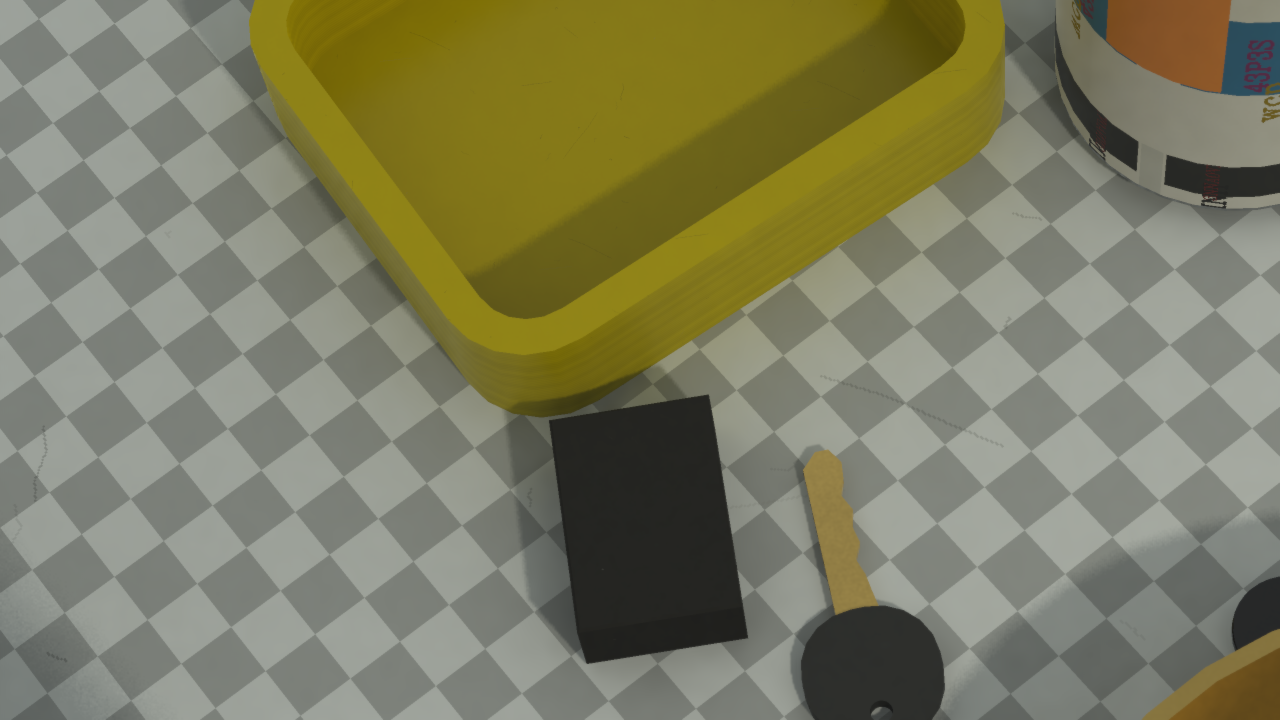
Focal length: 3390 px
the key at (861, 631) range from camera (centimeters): 59
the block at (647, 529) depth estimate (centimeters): 59
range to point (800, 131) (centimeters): 64
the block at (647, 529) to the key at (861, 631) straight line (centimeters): 4
